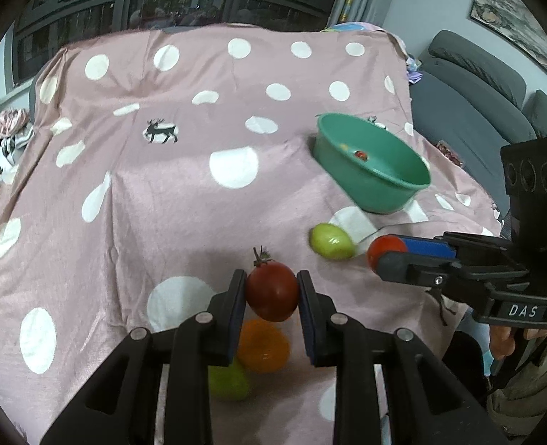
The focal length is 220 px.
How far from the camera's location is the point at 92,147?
0.880 feet

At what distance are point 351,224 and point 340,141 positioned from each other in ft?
0.705

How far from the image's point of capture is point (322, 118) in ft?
1.026

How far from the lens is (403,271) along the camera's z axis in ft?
0.350

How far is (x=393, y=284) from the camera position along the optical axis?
0.647 ft

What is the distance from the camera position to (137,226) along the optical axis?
0.202 metres

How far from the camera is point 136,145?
28.9 centimetres

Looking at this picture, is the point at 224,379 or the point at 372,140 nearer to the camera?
the point at 224,379

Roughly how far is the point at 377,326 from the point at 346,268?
0.237 ft

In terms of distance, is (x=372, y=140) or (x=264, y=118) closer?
(x=372, y=140)

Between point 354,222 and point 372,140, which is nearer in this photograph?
point 354,222

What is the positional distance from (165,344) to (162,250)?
154mm

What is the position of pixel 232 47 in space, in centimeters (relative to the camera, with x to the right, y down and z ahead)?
(-11.2, -47.7, 45.3)

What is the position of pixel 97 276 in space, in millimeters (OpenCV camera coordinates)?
(-150, 46, 139)

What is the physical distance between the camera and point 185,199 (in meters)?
0.242

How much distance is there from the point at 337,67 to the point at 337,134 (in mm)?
380

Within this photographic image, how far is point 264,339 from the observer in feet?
0.445

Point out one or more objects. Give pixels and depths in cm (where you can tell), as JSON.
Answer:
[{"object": "pink cloth", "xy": [173, 202], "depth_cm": 23.5}, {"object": "grey sofa", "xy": [470, 94]}]
